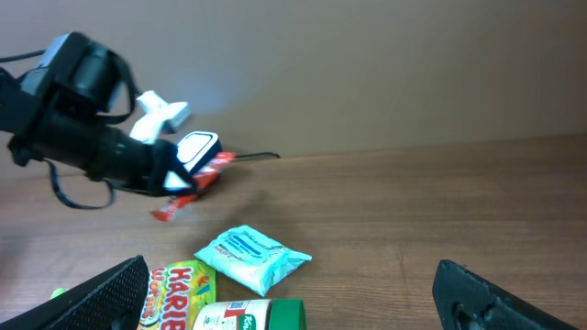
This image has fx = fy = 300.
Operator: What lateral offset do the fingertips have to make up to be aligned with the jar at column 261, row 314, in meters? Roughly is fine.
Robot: left 0.02 m
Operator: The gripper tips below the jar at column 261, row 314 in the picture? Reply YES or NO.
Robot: NO
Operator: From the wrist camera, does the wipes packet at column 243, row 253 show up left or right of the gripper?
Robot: left
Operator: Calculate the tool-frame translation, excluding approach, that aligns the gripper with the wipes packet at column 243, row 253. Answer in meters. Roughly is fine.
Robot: left 0.06 m, then down 0.17 m
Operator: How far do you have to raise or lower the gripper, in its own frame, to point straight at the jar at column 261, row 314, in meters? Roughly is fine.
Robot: down 0.12 m
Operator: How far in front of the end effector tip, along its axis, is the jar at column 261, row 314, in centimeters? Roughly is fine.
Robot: 8 cm
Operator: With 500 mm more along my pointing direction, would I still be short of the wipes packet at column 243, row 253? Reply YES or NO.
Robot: NO
